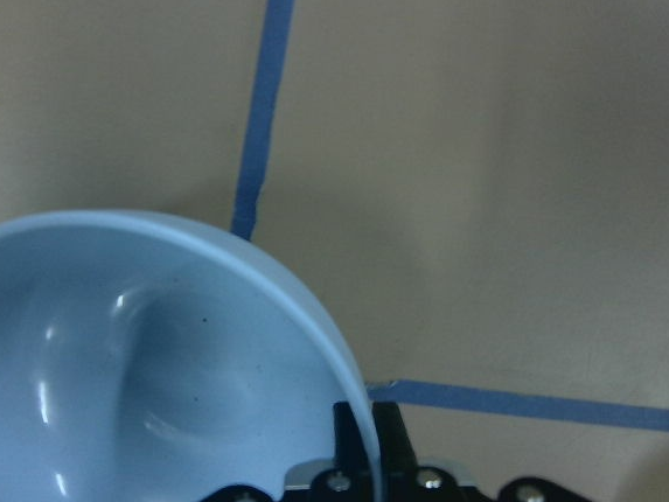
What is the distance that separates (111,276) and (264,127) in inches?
3.08

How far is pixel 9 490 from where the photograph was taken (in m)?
0.158

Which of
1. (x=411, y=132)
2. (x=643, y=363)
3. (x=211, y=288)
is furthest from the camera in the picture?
(x=643, y=363)

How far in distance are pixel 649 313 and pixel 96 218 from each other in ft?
0.726

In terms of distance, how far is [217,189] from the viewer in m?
0.204

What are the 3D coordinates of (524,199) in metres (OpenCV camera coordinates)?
(0.077, -0.021, 0.221)

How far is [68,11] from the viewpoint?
0.627 ft

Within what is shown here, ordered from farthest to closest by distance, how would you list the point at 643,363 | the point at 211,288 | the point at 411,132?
the point at 643,363 > the point at 411,132 > the point at 211,288

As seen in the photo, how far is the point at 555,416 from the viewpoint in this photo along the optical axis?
23.3 cm

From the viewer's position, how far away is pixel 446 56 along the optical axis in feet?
0.693

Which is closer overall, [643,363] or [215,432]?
[215,432]

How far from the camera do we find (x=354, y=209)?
0.695 feet

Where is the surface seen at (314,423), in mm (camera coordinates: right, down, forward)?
(-7, 57, 179)

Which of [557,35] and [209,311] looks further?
[557,35]

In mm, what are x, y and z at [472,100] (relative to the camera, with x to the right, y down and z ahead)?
(54, -59, 214)

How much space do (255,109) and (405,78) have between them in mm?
59

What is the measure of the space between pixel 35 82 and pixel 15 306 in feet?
0.286

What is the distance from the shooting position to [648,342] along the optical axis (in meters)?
0.236

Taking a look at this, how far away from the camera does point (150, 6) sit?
195mm

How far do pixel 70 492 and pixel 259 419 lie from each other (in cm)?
6.2

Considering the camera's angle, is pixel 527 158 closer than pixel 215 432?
No

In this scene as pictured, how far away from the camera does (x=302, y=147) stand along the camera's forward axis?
20.7 cm

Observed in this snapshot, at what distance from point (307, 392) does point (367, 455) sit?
5.5 cm
